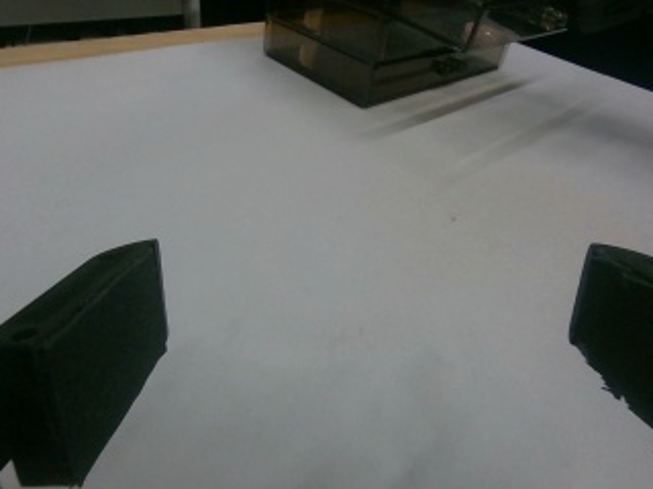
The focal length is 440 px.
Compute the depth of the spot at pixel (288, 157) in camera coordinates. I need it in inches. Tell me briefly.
About 11 in from the camera.
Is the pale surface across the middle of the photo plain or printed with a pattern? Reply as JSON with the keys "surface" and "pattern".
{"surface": "white", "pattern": "plain"}
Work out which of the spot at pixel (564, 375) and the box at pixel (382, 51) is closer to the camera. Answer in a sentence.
The spot at pixel (564, 375) is in front.
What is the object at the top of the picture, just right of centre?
A dark, see-through plastic box
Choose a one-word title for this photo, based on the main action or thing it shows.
Gripper
